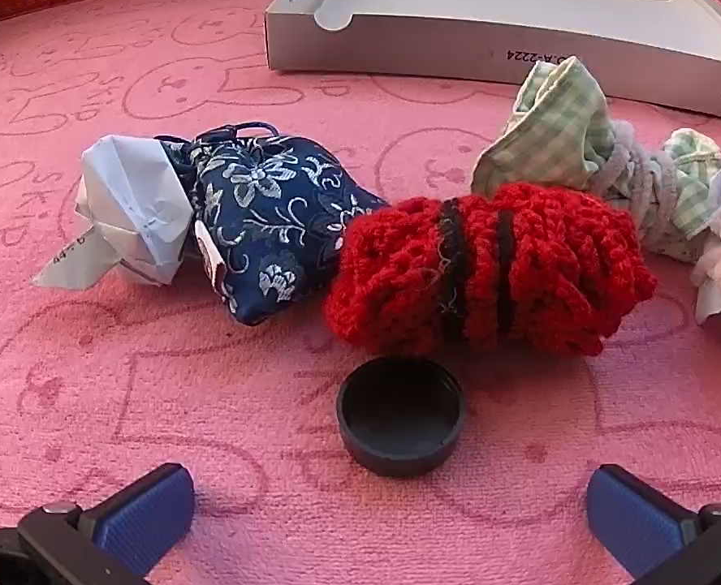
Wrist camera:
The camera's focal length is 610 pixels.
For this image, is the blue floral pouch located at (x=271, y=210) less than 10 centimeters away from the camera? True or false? false
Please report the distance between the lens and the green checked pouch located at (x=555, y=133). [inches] 6.7 inches, roughly.
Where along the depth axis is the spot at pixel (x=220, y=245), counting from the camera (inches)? Somewhere near 7.1 inches.
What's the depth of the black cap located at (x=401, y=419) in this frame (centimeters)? Close to 15.7 centimeters.
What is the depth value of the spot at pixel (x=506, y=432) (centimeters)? Roughly 16.2 centimeters.
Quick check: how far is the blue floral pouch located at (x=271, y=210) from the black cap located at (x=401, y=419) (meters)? Around 0.073 meters, point to point.
